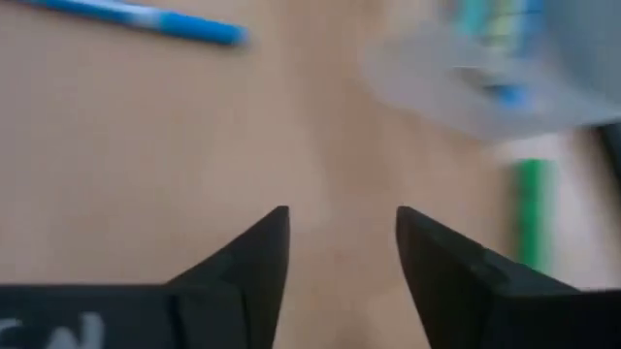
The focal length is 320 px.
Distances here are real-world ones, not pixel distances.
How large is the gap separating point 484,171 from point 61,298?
0.24m

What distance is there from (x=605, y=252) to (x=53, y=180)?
0.37 m

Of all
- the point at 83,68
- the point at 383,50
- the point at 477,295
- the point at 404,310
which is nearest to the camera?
the point at 477,295

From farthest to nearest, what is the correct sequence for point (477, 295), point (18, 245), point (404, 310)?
1. point (404, 310)
2. point (18, 245)
3. point (477, 295)

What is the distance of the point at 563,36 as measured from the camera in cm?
25.9

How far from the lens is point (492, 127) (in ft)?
0.76

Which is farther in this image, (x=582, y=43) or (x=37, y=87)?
(x=582, y=43)

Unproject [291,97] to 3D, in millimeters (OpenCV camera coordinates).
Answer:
(-12, -47, 195)

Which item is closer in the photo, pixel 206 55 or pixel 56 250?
pixel 56 250

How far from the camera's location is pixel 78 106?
16.0 cm

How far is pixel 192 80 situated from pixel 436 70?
0.17m

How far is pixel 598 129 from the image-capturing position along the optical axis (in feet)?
0.86

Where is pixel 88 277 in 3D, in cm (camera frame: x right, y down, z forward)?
(-10.4, 4.9, 14.7)

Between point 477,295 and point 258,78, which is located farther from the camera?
point 258,78

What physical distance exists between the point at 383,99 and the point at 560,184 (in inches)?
6.26

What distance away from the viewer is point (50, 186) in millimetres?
150

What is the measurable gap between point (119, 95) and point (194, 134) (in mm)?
43

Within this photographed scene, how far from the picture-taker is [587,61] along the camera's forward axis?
23.8 centimetres

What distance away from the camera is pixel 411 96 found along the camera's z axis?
0.718ft

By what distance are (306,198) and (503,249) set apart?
144 mm

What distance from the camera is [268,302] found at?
0.08m

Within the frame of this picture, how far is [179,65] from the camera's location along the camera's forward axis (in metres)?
0.18

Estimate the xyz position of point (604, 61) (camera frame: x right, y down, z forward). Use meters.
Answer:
(0.212, -0.080, 0.226)
